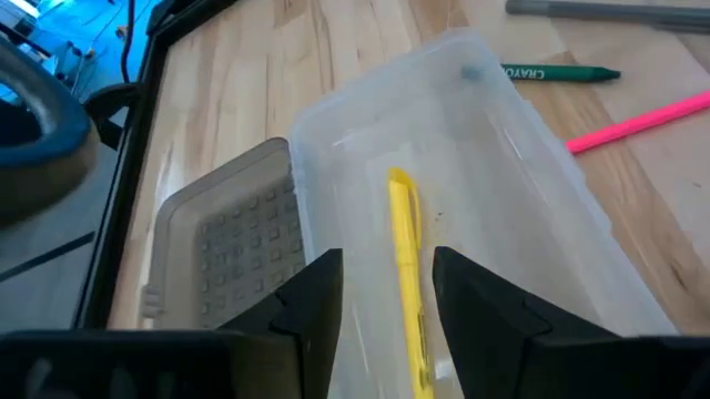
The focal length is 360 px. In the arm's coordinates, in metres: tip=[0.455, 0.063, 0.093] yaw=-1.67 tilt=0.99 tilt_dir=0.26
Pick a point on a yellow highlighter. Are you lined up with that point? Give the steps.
Yellow highlighter: at (403, 188)
Going straight down, the gripper lands at: (462, 324)
Offset right in the image ≈ -0.020 m
Offset up in the image ≈ 0.075 m
Image right, in the arm's axes = (cos(yaw), sin(yaw)) = (cos(-1.67), sin(-1.67)) = (-0.099, -0.995)
Image up, in the arm's axes = (-sin(yaw), cos(yaw)) = (0.995, -0.099)
Move = offset right × image right + offset up × image up = -0.020 × (-0.099, -0.995) + 0.075 × (0.995, -0.099) = (0.077, 0.012) m
New position = tip + move = (0.455, 0.063) + (0.077, 0.012) = (0.532, 0.075) m
Length of the move = √(0.077² + 0.012²) = 0.078 m
Lined up (within 0.02 m)? 0.078 ≥ 0.02, so no
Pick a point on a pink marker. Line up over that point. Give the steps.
Pink marker: at (689, 105)
Going straight down, the gripper lands at: (462, 324)
Offset right in the image ≈ 0.121 m
Offset up in the image ≈ 0.086 m
Image right, in the arm's axes = (cos(yaw), sin(yaw)) = (cos(-1.67), sin(-1.67)) = (-0.099, -0.995)
Image up, in the arm's axes = (-sin(yaw), cos(yaw)) = (0.995, -0.099)
Move = offset right × image right + offset up × image up = 0.121 × (-0.099, -0.995) + 0.086 × (0.995, -0.099) = (0.074, -0.129) m
New position = tip + move = (0.455, 0.063) + (0.074, -0.129) = (0.529, -0.066) m
Length of the move = √(0.074² + (-0.129)²) = 0.149 m
Lined up already (within 0.02 m)? 0.149 ≥ 0.02, so no
